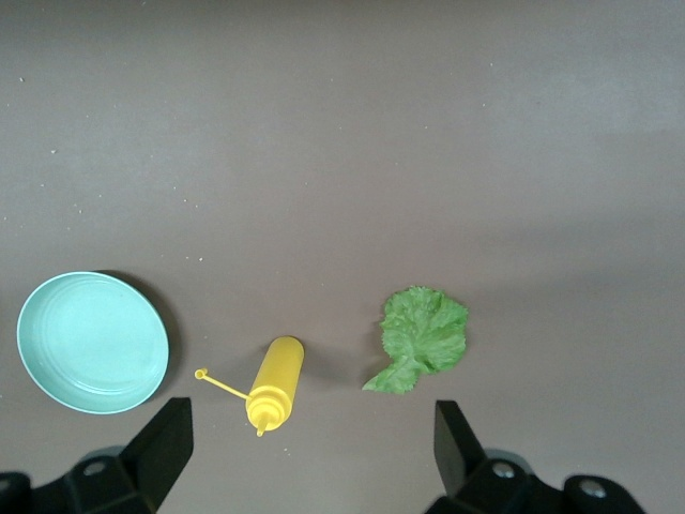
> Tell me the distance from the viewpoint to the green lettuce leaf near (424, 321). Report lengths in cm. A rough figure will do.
roughly 54 cm
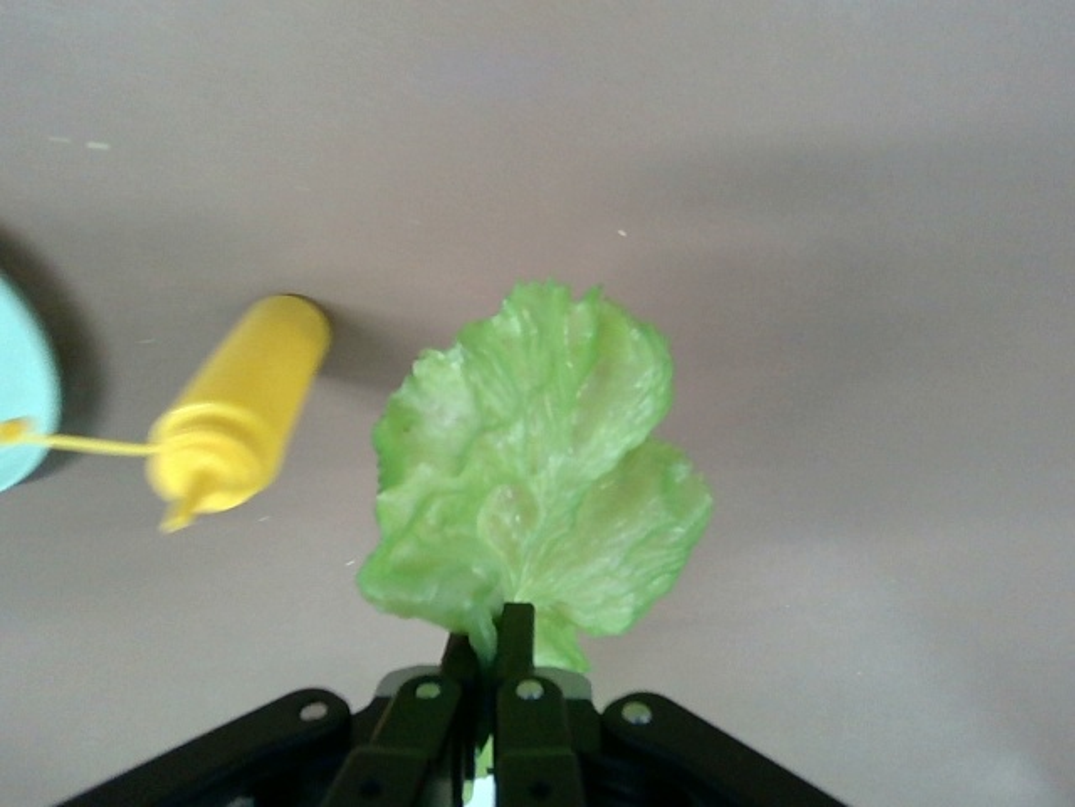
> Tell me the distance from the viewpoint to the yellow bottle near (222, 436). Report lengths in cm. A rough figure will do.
roughly 25 cm
